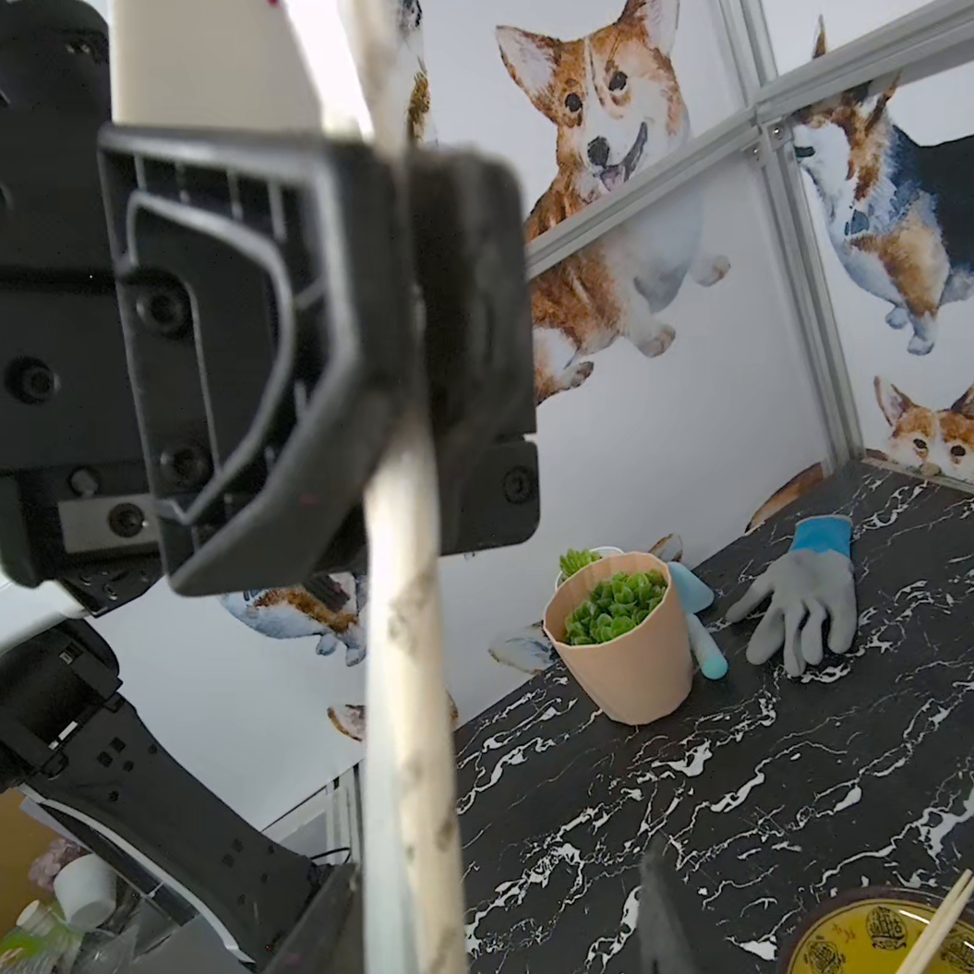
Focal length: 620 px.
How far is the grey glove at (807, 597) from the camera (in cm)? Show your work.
Physical size: about 11.5 cm
Edge pixels: (769, 566), (853, 635)
Apparent size = sqrt((853 - 769)^2 + (635 - 566)^2) = 109 px
Depth = focal length * physical size / apparent size = 620 * 11.5 / 109 = 65.4 cm
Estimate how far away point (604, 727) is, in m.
0.664
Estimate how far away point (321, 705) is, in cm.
78.7
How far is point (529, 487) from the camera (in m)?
0.136
